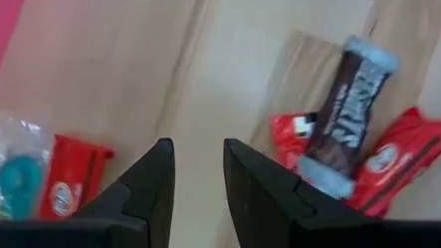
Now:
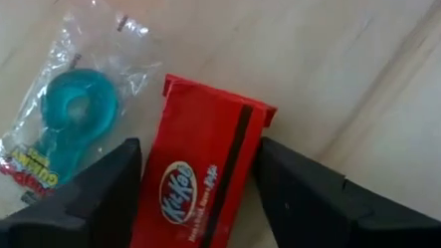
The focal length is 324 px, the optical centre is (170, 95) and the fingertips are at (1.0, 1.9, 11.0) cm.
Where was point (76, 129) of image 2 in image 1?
[20, 192]
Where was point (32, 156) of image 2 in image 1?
[0, 214]
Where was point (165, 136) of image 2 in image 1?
[54, 169]
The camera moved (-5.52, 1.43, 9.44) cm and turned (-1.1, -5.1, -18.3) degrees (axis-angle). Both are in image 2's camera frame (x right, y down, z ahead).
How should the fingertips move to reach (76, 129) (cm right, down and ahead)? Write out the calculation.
In image 1: (20, 192)
Lens distortion: small
Corrected for the turn = (20, 192) rotated by (1.1, 5.1, 18.3) degrees = (33, 137)
Shift in x = 33 − 76 = -43 px
Pixels from centre = 33 − 170 = -137 px
Depth = (focal length × move right − pixels from centre × move ahead) ÷ shift = (324 × (-5.52) − (-137) × 9.44) ÷ (-43) = (-1788.48 − (-1293.28)) ÷ (-43) = -495.2 ÷ (-43) = 11.5 cm
Right of the camera = (x − centre x) × depth ÷ focal length = (76 − 170) × 11.5 ÷ 324 = -3.3 cm
Down from the camera = (y − centre y) × depth ÷ focal length = (129 − 95) × 11.5 ÷ 324 = 1.2 cm
From the fingertips = (right, down, depth) − fingertips = (-3.3, 1.2, 11.5) − (1.0, 1.9, 11.0) = (-4.3, -0.7, 0.5) cm
Between the fingers? maybe
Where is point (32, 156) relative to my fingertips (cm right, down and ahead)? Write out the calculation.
In image 1: (0, 214)
Lens distortion: small, but the shift is too small to rely on once the turn is undone
Depth by eye ≈ 11.1 cm
Right of the camera = (x − centre x) × depth ÷ focal length = (32 − 170) × 11.1 ÷ 324 = -4.7 cm
Down from the camera = (y − centre y) × depth ÷ focal length = (156 − 95) × 11.1 ÷ 324 = 2.1 cm
From the fingertips = (right, down, depth) − fingertips = (-4.7, 2.1, 11.1) − (1.0, 1.9, 11.0) = (-5.7, 0.2, 0.1) cm
Between the fingers? no
